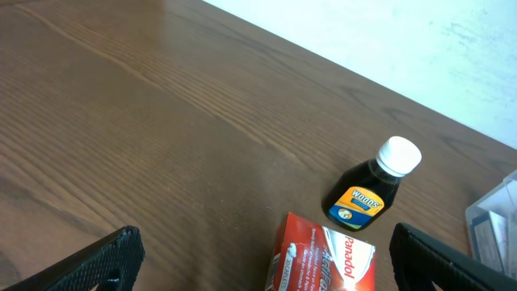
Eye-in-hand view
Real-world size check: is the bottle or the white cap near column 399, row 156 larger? the bottle
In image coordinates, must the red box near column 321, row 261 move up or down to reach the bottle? up
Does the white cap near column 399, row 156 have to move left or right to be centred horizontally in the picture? left
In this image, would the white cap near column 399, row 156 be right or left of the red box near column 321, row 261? right
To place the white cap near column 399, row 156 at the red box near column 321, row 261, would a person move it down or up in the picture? down
